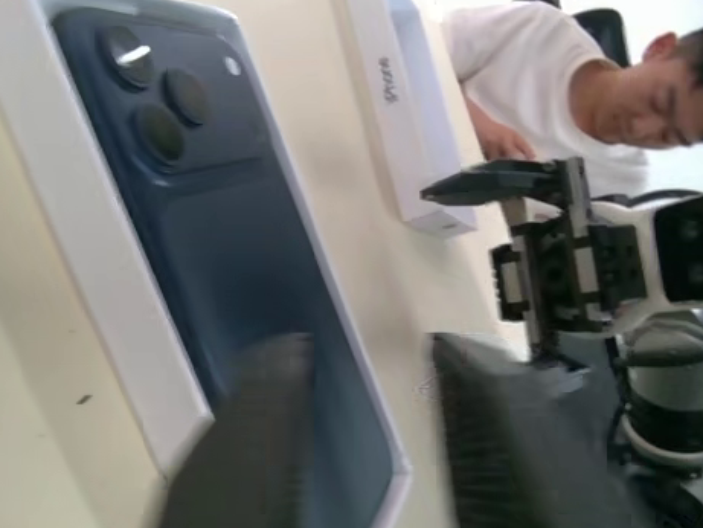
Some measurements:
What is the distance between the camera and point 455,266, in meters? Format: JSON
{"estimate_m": 0.50}

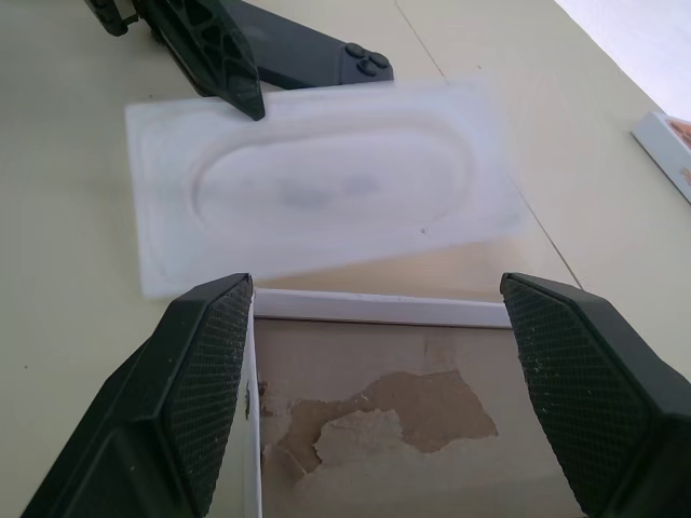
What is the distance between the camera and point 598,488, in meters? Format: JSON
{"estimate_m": 0.06}

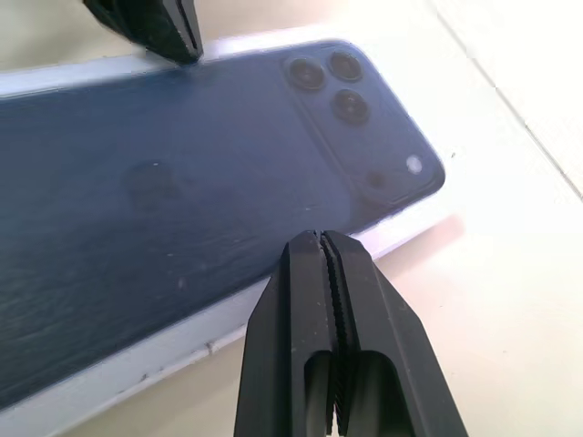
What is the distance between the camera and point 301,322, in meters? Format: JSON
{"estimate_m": 0.06}

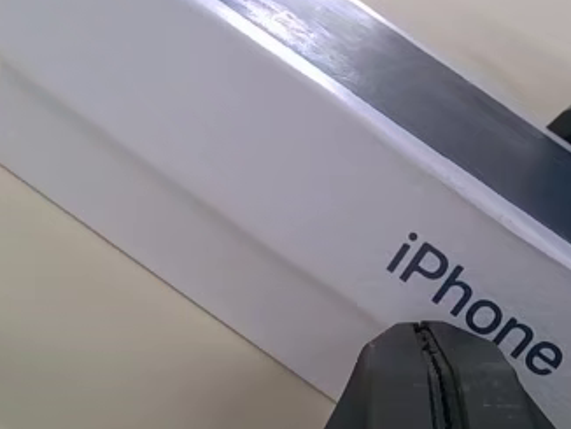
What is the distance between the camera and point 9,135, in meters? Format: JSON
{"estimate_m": 0.13}

